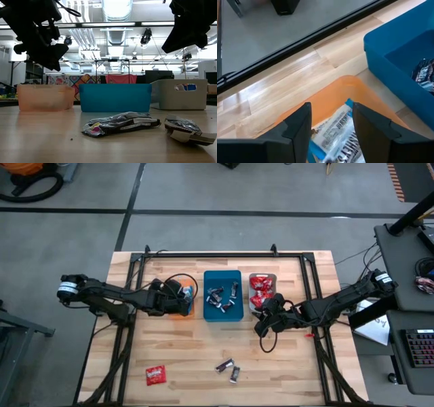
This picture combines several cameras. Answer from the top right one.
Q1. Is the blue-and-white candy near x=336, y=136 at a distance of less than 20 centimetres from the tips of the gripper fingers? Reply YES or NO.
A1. YES

